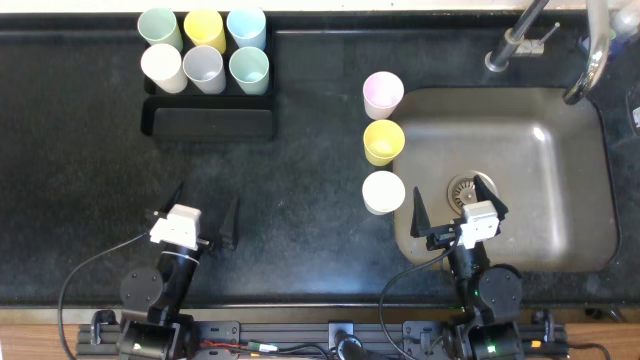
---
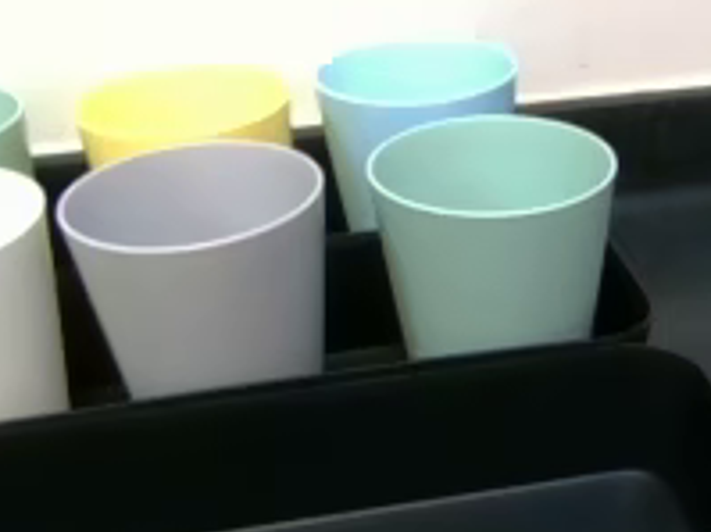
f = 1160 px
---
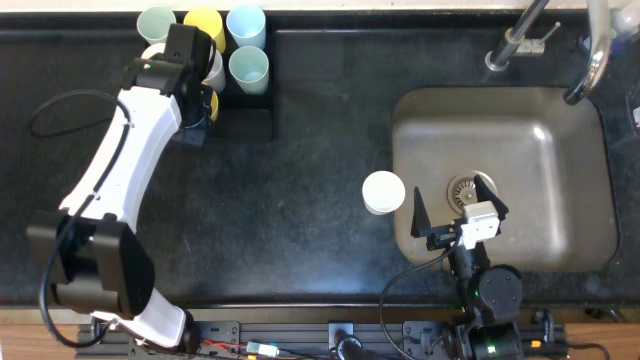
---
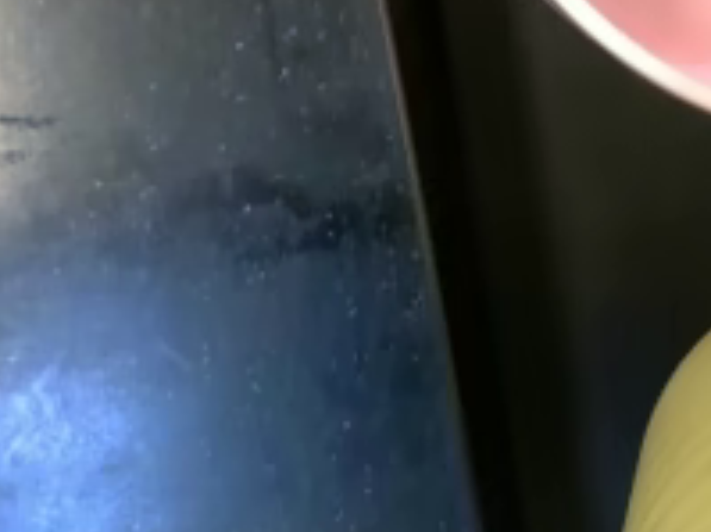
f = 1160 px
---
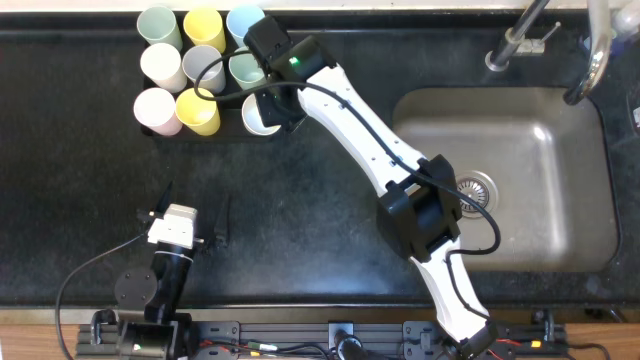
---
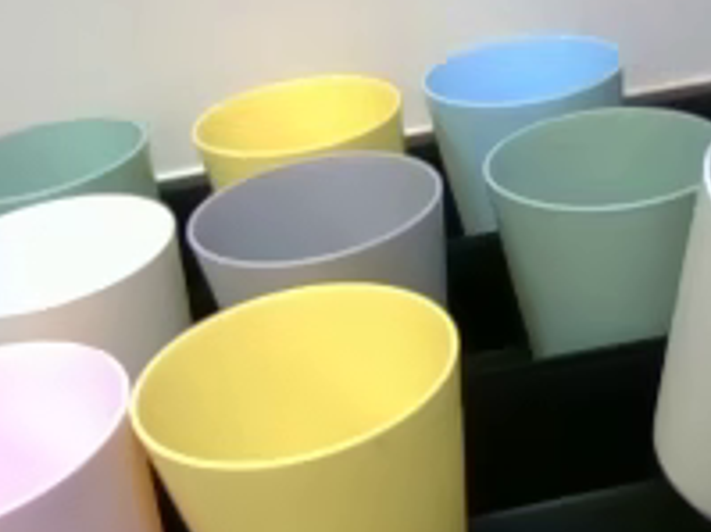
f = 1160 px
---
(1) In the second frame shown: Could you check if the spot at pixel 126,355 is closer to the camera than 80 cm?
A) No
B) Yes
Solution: B
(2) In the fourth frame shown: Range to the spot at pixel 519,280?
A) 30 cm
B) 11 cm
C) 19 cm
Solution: C
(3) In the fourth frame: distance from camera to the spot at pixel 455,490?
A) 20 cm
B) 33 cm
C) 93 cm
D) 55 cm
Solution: A
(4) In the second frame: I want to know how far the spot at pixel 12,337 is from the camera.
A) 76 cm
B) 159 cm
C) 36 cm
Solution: C
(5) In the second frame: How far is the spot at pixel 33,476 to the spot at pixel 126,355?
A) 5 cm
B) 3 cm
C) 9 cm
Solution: A
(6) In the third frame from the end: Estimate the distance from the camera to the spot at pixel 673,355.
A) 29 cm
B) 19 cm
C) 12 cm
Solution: B
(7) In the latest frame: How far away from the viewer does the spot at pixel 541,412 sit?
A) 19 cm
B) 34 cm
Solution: B
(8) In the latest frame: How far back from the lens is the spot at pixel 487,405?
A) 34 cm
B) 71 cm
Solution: A
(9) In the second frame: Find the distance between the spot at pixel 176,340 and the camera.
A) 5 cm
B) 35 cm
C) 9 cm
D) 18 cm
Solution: B
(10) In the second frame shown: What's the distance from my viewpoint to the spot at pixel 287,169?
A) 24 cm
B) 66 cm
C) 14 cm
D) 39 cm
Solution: D
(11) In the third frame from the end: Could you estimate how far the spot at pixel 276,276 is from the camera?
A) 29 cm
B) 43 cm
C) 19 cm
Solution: C
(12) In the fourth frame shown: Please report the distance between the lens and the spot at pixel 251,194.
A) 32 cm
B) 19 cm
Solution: B
